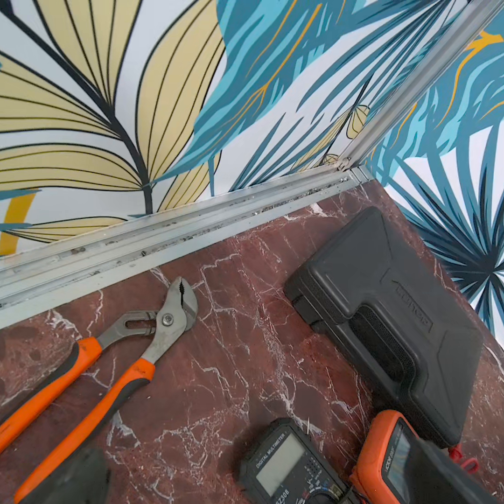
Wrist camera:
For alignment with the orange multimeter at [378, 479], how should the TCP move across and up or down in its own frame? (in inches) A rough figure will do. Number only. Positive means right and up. (4, -7)
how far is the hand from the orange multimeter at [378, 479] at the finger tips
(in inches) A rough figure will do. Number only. 9
